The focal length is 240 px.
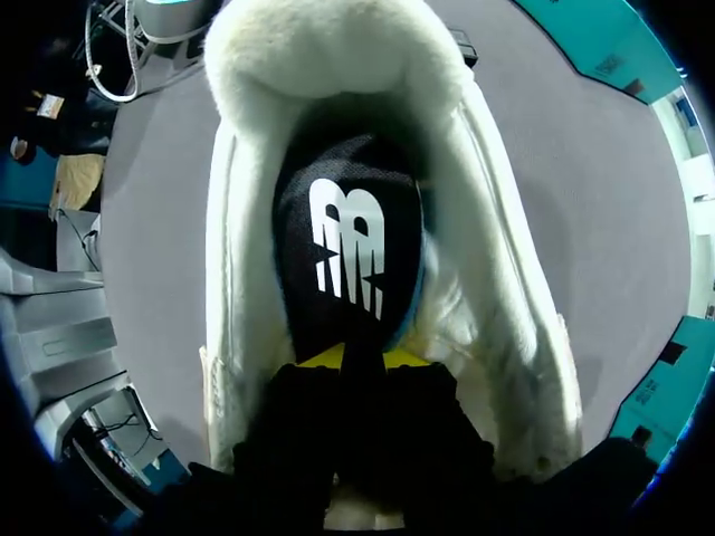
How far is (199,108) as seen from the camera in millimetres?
147

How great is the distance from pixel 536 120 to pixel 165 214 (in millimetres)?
311

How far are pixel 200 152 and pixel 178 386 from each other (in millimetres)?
218

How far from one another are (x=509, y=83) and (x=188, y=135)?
276 mm

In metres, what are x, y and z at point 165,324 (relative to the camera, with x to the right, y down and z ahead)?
(-0.176, 0.060, 0.151)

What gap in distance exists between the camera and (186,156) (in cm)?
14.7

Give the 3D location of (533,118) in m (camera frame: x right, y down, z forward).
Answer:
(0.129, -0.105, 0.121)

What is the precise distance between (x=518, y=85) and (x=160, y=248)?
0.331 m

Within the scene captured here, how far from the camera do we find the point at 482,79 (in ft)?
0.408

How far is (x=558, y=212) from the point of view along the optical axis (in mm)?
121

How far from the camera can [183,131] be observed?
0.148m

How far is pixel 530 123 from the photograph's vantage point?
12.1 cm

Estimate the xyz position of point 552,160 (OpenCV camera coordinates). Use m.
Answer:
(0.139, -0.071, 0.120)

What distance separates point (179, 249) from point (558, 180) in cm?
29.3

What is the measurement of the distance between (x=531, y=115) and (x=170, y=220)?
0.987ft

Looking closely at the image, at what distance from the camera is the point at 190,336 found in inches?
5.83

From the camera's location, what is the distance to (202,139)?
14.6cm

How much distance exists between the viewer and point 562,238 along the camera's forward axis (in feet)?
0.397
